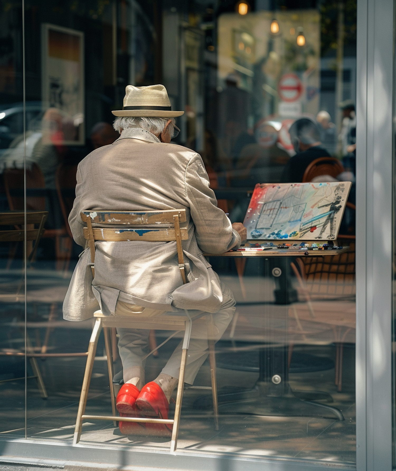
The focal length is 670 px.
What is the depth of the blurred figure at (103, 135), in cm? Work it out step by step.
Edge pixels: (92, 143), (119, 134)
Actual size ≈ 28.0 cm
Size in pixels = √((119 - 92)² + (143 - 134)²) = 28 px
Depth = focal length · actual size / size in pixels = 670 · 28.0 / 28 = 670.0 cm
